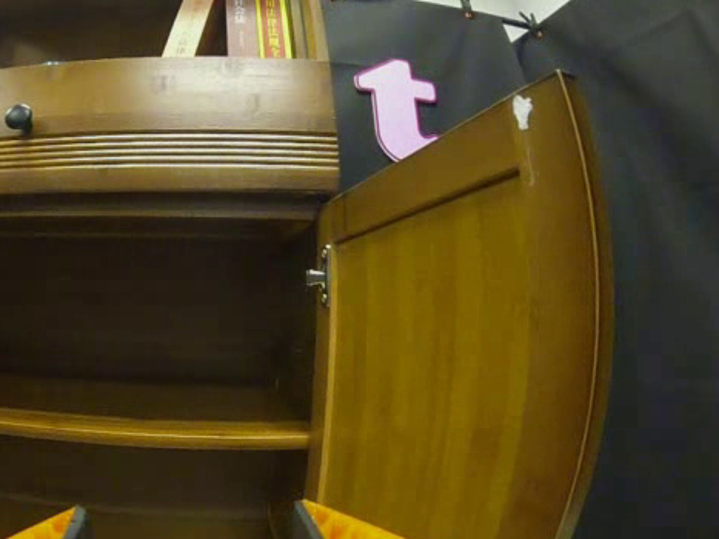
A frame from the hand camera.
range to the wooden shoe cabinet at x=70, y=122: 36.8 centimeters
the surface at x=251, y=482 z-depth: 75.2 centimeters
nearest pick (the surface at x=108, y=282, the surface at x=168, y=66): the surface at x=168, y=66
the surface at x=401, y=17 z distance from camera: 113.4 centimeters
